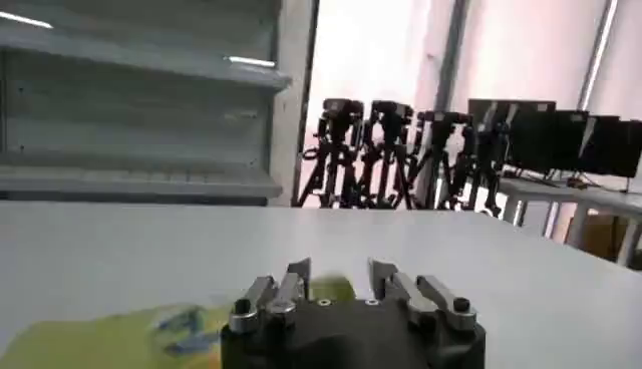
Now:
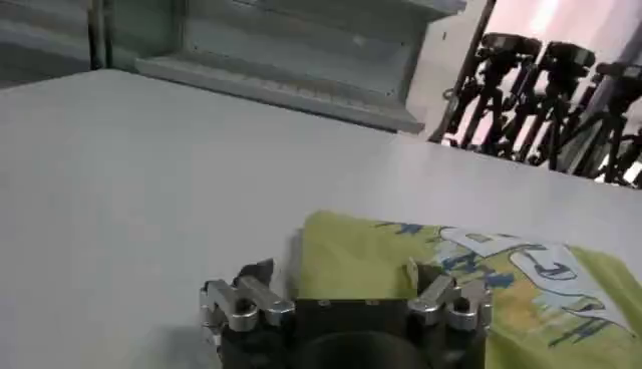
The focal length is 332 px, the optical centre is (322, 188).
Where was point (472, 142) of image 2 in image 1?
[335, 194]
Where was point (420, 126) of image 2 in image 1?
[280, 190]
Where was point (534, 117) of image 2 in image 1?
[381, 162]
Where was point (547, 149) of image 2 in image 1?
[400, 187]
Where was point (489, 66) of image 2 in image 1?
[331, 126]
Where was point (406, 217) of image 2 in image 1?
[194, 297]
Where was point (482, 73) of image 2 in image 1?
[327, 133]
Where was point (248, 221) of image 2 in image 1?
out of view
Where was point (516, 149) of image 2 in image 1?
[374, 192]
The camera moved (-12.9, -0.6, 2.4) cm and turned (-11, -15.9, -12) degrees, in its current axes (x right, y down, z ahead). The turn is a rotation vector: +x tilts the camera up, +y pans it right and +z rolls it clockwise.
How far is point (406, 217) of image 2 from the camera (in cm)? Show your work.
Match in image 1: (194, 297)
Lens distortion: small
Corrected for the turn = (194, 297) rotated by (11, 15.9, 12) degrees = (283, 208)
Parallax in x = 283 - 406 = -123 px
Pixels from centre = 283 - 322 = -39 px
Depth = (focal length * move right - pixels from centre * move ahead) / parallax = (332 * (-12.9) - (-39) * 2.4) / (-123) = (-4282.8 - (-93.6)) / (-123) = -4189.2 / (-123) = 34.1 cm
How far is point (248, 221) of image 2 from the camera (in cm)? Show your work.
Match in image 1: out of view, so can't triangulate
Depth by eye: about 26.5 cm
